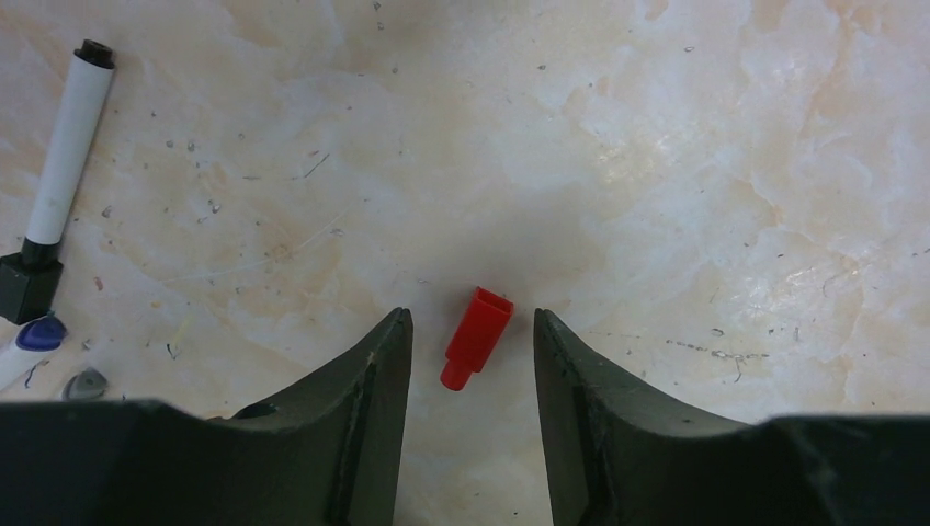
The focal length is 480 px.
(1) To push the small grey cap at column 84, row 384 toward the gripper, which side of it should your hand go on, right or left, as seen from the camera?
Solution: Left
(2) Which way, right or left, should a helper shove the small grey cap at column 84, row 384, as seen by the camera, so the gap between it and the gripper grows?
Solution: Left
